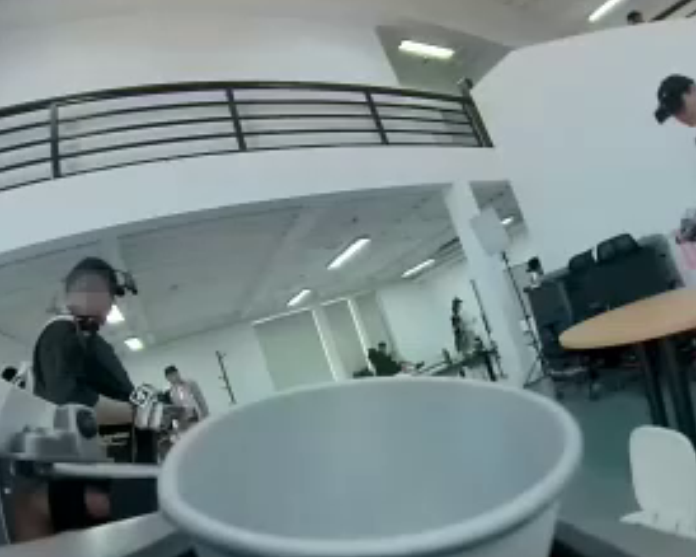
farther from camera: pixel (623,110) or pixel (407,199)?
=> pixel (407,199)
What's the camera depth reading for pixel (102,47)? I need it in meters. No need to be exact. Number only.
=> 3.1
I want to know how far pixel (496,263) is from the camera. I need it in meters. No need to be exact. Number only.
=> 3.9
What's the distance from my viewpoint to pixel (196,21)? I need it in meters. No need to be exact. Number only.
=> 3.6
